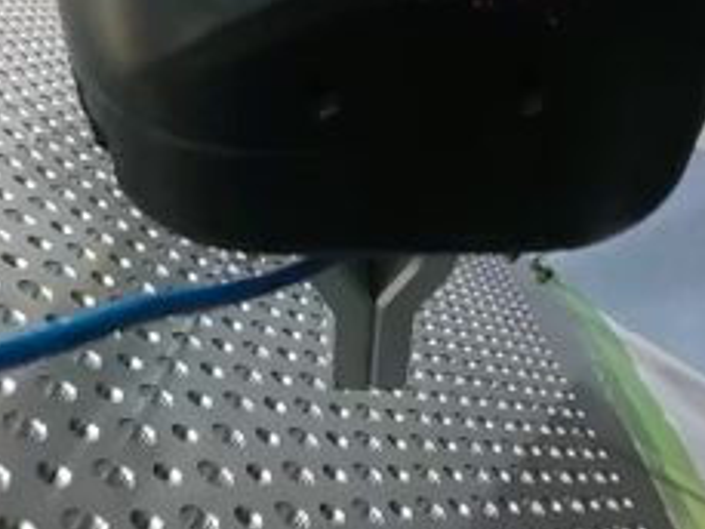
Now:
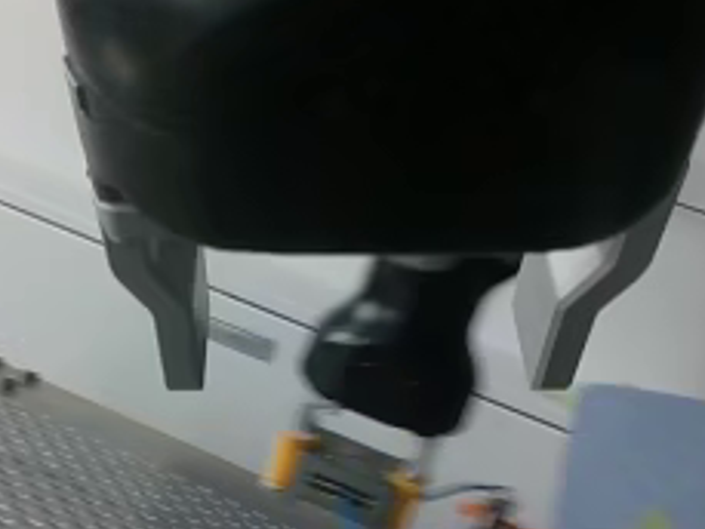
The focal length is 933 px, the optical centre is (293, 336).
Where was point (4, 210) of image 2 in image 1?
out of view
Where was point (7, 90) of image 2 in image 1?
out of view
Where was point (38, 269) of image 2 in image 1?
out of view
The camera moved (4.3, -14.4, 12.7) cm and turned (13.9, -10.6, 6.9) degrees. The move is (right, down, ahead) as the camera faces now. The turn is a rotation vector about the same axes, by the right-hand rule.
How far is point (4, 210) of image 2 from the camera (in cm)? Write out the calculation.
In image 1: out of view, so can't triangulate
Estimated depth ≈ 116.0 cm
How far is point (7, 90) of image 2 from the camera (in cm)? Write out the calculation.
In image 1: out of view, so can't triangulate
Estimated depth ≈ 120.4 cm
